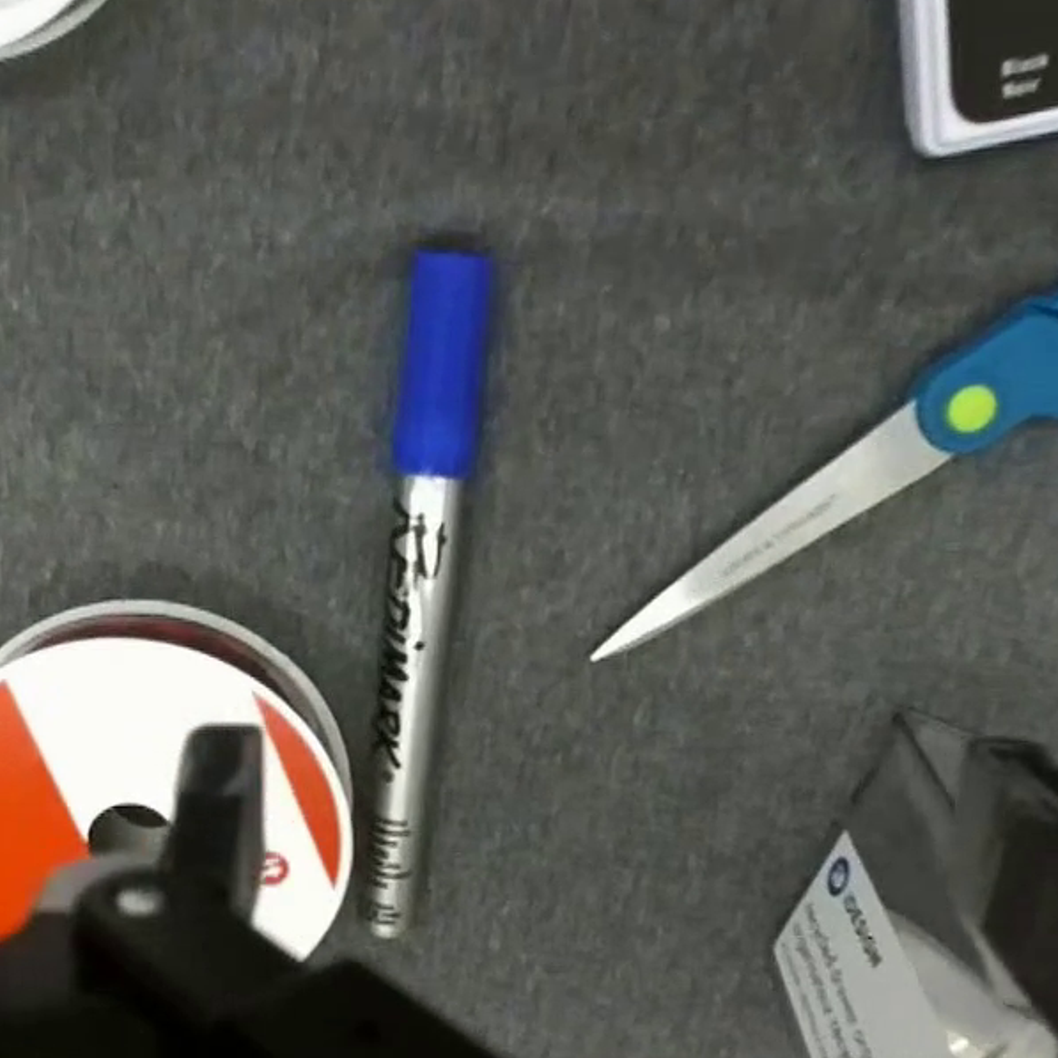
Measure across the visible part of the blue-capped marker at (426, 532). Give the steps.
Physical span ~ 16.1 cm
Opposite edges: (392, 935), (451, 250)
Apparent span = sqrt((451 - 392)**2 + (935 - 250)**2) = 688 px
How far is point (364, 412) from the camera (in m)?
0.28
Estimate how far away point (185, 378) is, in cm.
27.9
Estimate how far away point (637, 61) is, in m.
0.26
